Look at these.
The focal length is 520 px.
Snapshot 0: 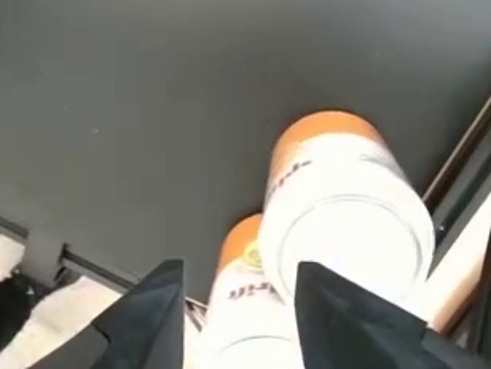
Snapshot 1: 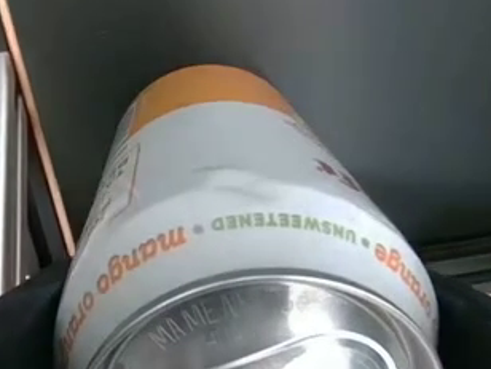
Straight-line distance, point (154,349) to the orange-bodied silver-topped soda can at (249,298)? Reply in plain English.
Just about 1.5 cm.
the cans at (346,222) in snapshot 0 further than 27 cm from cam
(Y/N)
N
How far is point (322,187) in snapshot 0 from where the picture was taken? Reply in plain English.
About 19.2 cm.
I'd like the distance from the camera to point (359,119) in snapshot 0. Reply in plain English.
Point (359,119) in snapshot 0 sits about 29.1 cm away.
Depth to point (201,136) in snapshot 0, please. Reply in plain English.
Its depth is about 30.8 cm.
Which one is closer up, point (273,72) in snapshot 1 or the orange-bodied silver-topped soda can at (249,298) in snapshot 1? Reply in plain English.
The orange-bodied silver-topped soda can at (249,298) in snapshot 1, I think.
